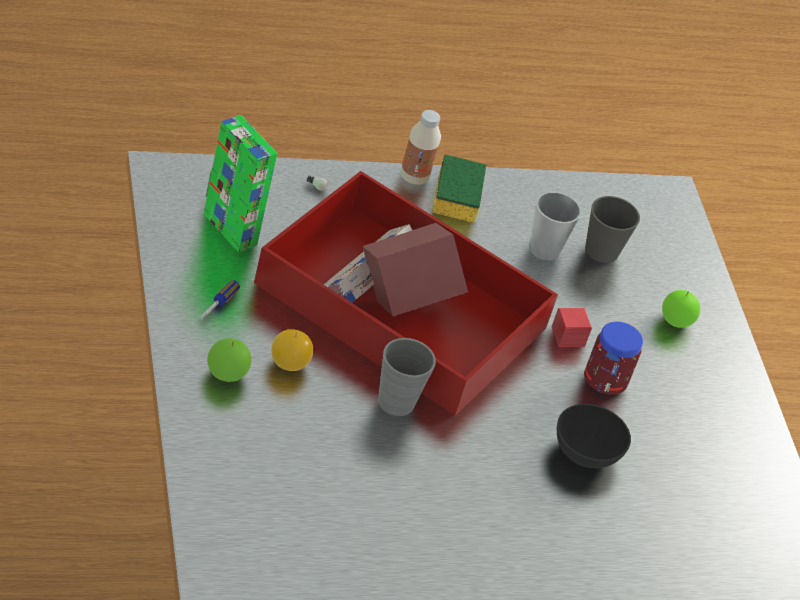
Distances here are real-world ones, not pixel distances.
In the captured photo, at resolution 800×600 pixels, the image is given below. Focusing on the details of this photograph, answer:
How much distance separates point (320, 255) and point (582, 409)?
488 millimetres

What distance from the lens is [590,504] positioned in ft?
10.23

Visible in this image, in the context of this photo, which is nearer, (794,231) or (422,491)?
(422,491)

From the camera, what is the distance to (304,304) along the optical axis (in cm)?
326.0

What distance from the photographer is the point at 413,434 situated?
3.15 metres

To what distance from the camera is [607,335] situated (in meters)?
3.24

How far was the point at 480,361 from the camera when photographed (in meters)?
3.28

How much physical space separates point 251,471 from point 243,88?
1.74 meters

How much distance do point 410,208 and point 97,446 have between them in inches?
31.80

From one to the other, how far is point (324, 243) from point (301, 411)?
0.36 m

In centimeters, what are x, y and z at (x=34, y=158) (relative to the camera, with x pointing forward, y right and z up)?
(433.0, -73.2, 28.3)

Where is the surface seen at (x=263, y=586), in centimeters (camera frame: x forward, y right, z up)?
(289.2, -18.3, -38.3)

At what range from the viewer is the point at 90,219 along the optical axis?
4.24m

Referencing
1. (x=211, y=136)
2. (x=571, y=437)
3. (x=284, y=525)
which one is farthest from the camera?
(x=211, y=136)

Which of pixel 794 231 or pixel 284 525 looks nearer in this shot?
pixel 284 525

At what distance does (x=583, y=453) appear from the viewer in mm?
3183

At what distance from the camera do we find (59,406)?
3.88 m
